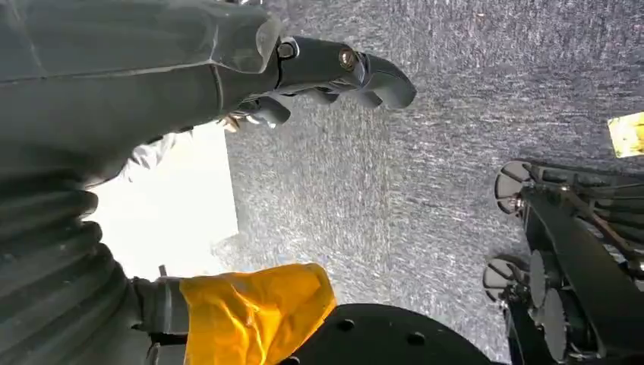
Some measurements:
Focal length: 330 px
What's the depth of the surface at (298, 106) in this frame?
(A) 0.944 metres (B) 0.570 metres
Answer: (A)
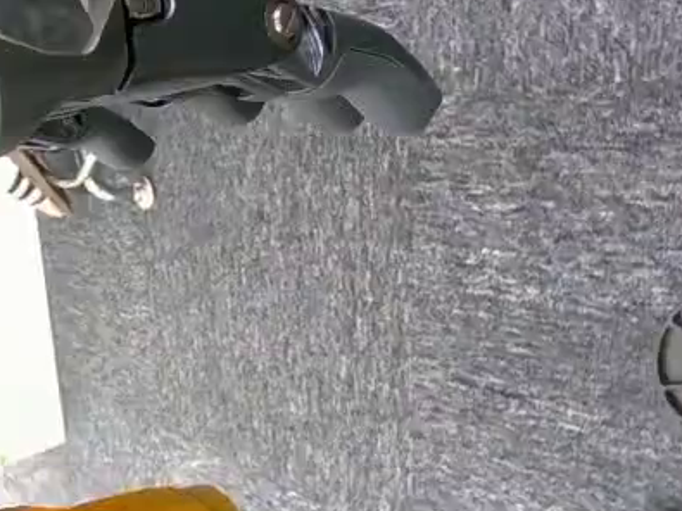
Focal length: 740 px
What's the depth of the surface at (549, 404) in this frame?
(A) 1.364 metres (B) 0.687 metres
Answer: (B)
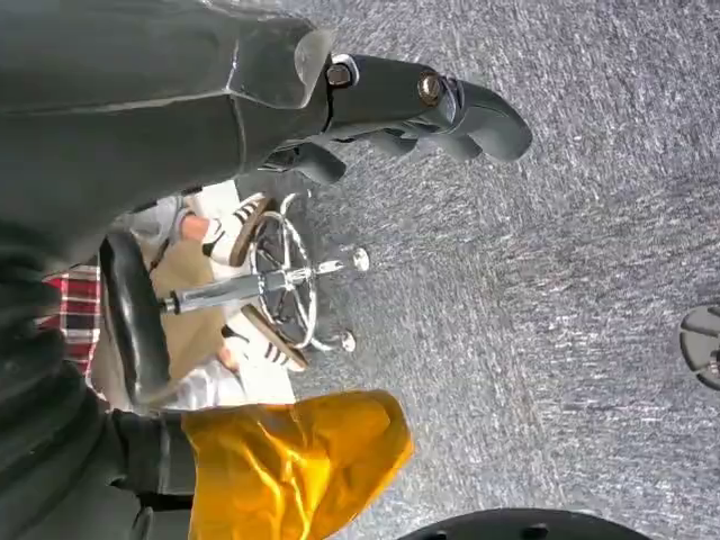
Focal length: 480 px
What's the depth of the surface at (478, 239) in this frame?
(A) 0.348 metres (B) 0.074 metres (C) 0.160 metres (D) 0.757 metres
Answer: (D)
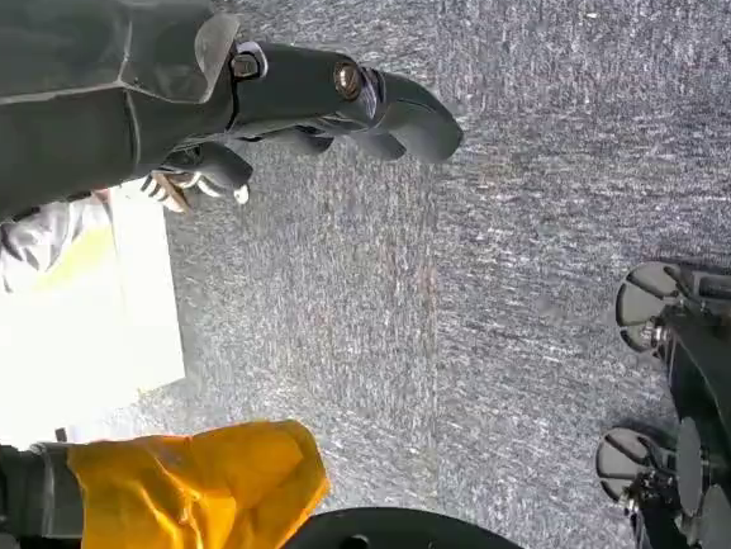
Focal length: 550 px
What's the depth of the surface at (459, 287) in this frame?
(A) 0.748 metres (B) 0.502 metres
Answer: (A)
